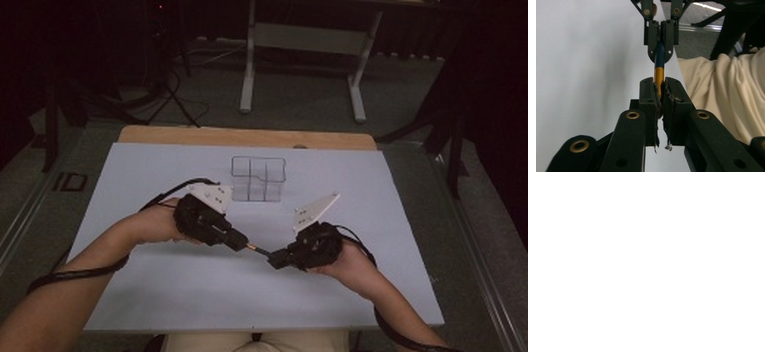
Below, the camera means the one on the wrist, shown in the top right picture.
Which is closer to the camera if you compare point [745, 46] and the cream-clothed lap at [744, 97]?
cream-clothed lap at [744, 97]

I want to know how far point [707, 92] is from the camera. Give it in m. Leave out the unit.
0.359

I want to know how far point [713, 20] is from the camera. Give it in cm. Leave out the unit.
128.8

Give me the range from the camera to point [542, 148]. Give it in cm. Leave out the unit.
20.6

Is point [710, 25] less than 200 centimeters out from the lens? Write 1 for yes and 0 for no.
1

